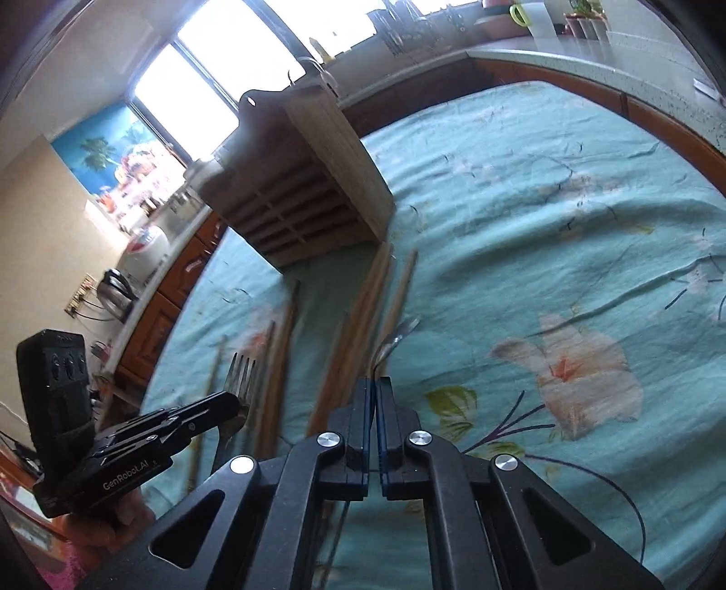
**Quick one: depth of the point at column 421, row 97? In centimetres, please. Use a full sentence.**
From the viewpoint of this photo, the point at column 421, row 97 is 89.5 centimetres away.

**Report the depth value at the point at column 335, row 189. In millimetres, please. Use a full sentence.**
The point at column 335, row 189 is at a depth of 195 millimetres.

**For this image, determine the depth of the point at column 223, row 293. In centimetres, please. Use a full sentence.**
The point at column 223, row 293 is at a depth of 38.2 centimetres.

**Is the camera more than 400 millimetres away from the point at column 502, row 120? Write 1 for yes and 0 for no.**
0

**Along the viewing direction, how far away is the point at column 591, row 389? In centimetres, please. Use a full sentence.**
The distance from the camera to the point at column 591, row 389 is 8.9 centimetres.

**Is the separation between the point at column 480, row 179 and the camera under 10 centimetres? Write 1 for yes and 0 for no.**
0

